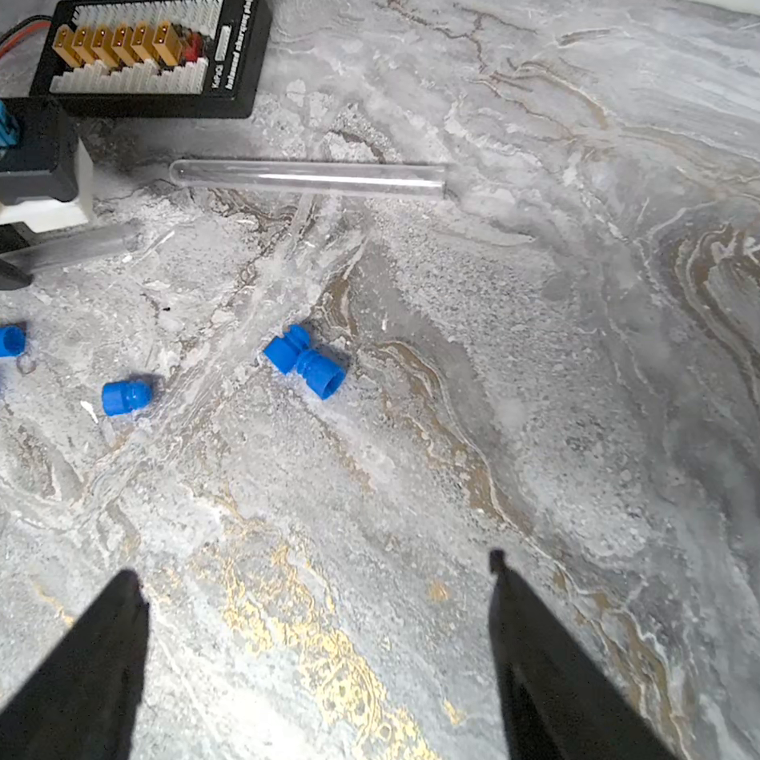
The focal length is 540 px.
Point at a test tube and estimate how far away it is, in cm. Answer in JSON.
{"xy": [238, 174], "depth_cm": 29.2}
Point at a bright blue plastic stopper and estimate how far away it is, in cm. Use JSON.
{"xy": [3, 343], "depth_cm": 29.4}
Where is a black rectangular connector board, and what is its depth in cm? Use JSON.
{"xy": [136, 54], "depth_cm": 32.0}
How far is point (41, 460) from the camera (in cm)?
28.1
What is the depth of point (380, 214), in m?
0.27
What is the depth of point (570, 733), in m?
0.07
